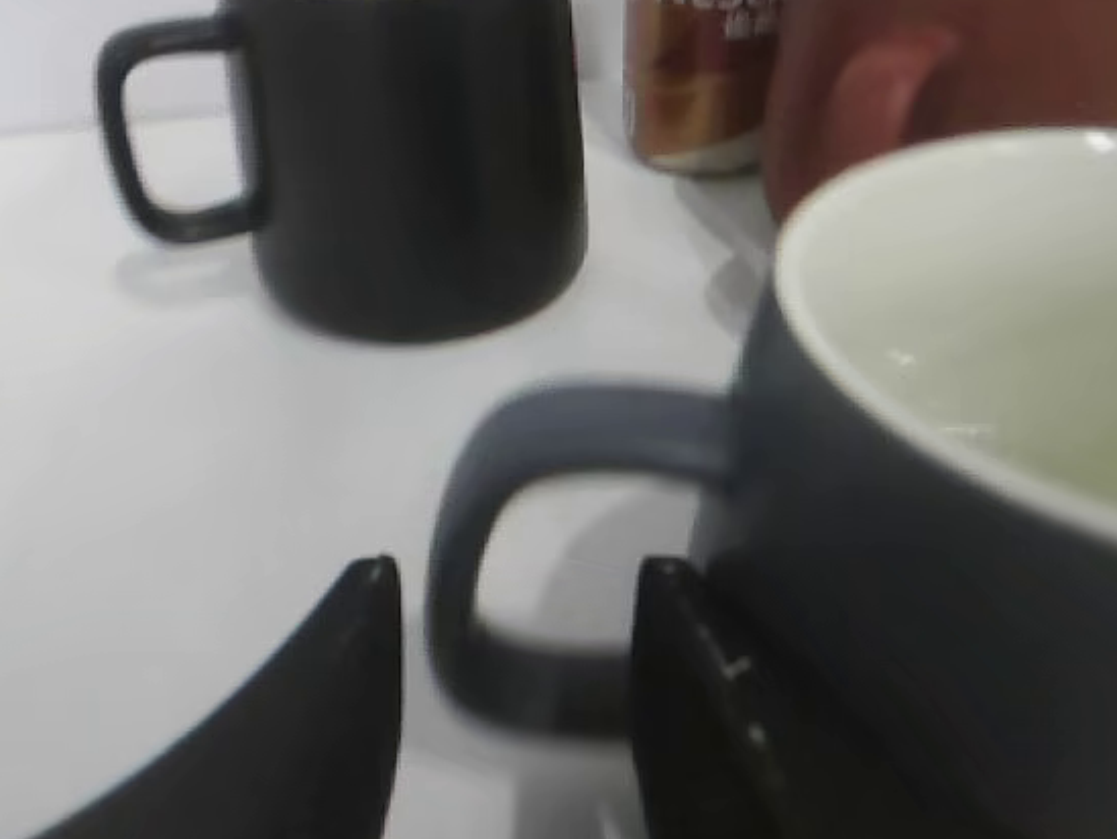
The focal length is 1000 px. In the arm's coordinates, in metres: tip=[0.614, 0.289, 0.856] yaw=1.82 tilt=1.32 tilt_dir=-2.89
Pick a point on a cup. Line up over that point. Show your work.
Cup: pixel (393, 39)
Going straight down, the gripper lands at: (517, 820)
Gap right in the image ≈ -0.022 m
Gap up in the image ≈ 0.126 m
Image right, in the arm's axes = (cos(yaw), sin(yaw)) = (cos(1.82), sin(1.82)) = (-0.247, 0.969)
Image up, in the arm's axes = (-sin(yaw), cos(yaw)) = (-0.969, -0.247)
Move = gap right × image right + gap up × image up = -0.022 × (-0.247, 0.969) + 0.126 × (-0.969, -0.247) = (-0.117, -0.052) m
New position = tip + move = (0.614, 0.289) + (-0.117, -0.052) = (0.497, 0.237) m
Length of the move = √((-0.117)² + (-0.052)²) = 0.128 m
Lined up to begin with (within 0.02 m)? 0.128 ≥ 0.02, so no
